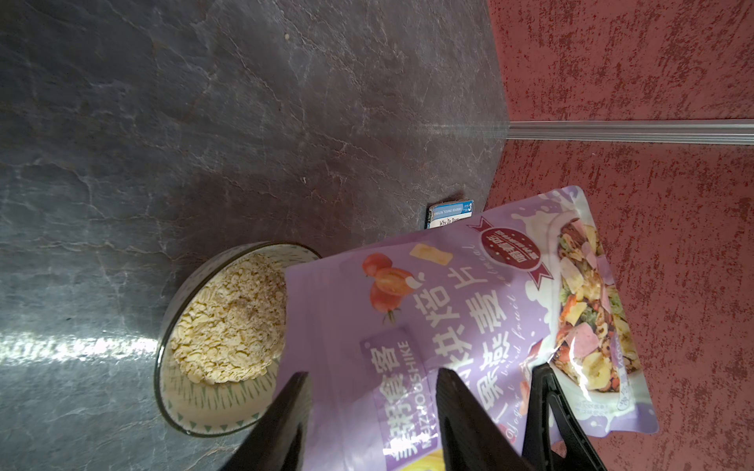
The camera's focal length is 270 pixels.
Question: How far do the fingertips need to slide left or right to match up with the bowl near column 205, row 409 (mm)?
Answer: left by 101 mm

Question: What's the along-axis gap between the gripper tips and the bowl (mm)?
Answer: approximately 35 mm

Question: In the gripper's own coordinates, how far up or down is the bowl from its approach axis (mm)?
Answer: down by 72 mm

